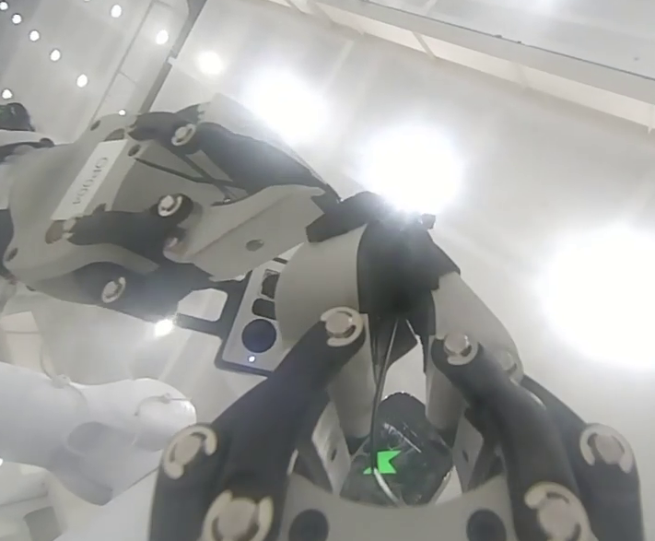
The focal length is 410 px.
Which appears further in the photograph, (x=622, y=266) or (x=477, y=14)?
(x=477, y=14)

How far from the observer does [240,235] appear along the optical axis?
18.8 centimetres

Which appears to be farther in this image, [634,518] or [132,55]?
[132,55]

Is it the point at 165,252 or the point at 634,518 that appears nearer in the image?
the point at 634,518

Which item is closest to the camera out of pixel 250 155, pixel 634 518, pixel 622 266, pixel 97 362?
pixel 634 518

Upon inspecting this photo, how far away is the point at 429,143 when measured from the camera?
283.8cm

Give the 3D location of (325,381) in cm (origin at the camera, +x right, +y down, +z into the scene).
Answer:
(0.1, 2.5, 9.8)

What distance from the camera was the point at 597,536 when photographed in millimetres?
64

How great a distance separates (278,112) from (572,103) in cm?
260.8

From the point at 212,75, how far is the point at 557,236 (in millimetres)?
4339

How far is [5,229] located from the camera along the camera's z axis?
0.241m

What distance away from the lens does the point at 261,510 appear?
7.2 cm

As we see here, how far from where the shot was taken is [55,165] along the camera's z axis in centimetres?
22.5

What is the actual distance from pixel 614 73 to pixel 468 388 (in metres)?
2.383

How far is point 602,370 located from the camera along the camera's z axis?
196.6cm

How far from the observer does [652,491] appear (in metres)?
1.756

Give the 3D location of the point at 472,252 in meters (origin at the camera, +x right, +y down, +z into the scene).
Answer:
(0.956, -0.118, 2.527)

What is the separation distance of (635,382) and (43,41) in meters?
8.694

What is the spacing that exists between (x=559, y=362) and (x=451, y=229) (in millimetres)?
1053

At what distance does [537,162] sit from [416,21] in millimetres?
1274

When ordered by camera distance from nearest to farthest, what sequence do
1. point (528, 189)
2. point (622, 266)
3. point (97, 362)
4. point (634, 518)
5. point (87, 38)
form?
1. point (634, 518)
2. point (622, 266)
3. point (528, 189)
4. point (97, 362)
5. point (87, 38)

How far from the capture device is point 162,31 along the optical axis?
574.6 centimetres

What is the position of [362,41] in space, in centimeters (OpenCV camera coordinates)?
(32.2, -195.6, 336.3)
